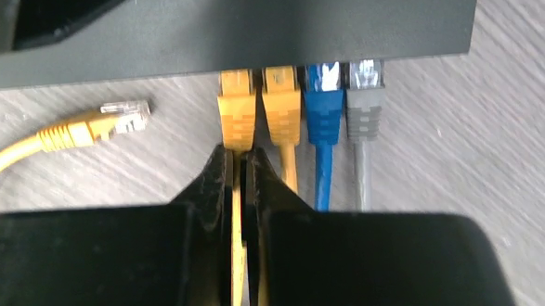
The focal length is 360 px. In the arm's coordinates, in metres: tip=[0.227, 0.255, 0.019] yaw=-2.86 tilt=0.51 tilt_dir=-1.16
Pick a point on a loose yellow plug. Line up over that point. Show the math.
Loose yellow plug: pixel (105, 121)
Where the gripper would land: (243, 146)
Offset right in the picture ≈ -0.054 m
Offset up in the picture ≈ 0.014 m
Picture right, in the arm's axes = (cos(yaw), sin(yaw)) = (cos(-2.86), sin(-2.86)) = (-0.961, -0.278)
Picture up, in the arm's axes = (-sin(yaw), cos(yaw)) = (0.278, -0.961)
Move = offset right * picture right + offset up * picture up = -0.054 * (-0.961, -0.278) + 0.014 * (0.278, -0.961) = (0.056, 0.002) m
Target = tip + move = (0.227, 0.255) + (0.056, 0.002) = (0.283, 0.257) m
Length of the move = sqrt(0.056^2 + 0.002^2) = 0.056 m
Lined up already (within 0.02 m)? 0.056 >= 0.02, so no
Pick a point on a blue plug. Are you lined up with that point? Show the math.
Blue plug: pixel (325, 108)
Where the gripper would land: (243, 146)
Offset right in the picture ≈ 0.030 m
Offset up in the picture ≈ 0.025 m
Picture right, in the arm's axes = (cos(yaw), sin(yaw)) = (cos(-2.86), sin(-2.86)) = (-0.961, -0.278)
Picture up, in the arm's axes = (-sin(yaw), cos(yaw)) = (0.278, -0.961)
Move = offset right * picture right + offset up * picture up = 0.030 * (-0.961, -0.278) + 0.025 * (0.278, -0.961) = (-0.022, -0.032) m
Target = tip + move = (0.227, 0.255) + (-0.022, -0.032) = (0.205, 0.223) m
Length of the move = sqrt((-0.022)^2 + (-0.032)^2) = 0.039 m
Lined up (within 0.02 m)? 0.039 >= 0.02, so no
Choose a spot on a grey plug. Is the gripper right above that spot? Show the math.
Grey plug: pixel (366, 108)
Where the gripper would land: (243, 146)
Offset right in the picture ≈ 0.044 m
Offset up in the picture ≈ 0.024 m
Picture right, in the arm's axes = (cos(yaw), sin(yaw)) = (cos(-2.86), sin(-2.86)) = (-0.961, -0.278)
Picture up, in the arm's axes = (-sin(yaw), cos(yaw)) = (0.278, -0.961)
Move = offset right * picture right + offset up * picture up = 0.044 * (-0.961, -0.278) + 0.024 * (0.278, -0.961) = (-0.036, -0.035) m
Target = tip + move = (0.227, 0.255) + (-0.036, -0.035) = (0.191, 0.220) m
Length of the move = sqrt((-0.036)^2 + (-0.035)^2) = 0.050 m
Lined up (within 0.02 m)? 0.050 >= 0.02, so no
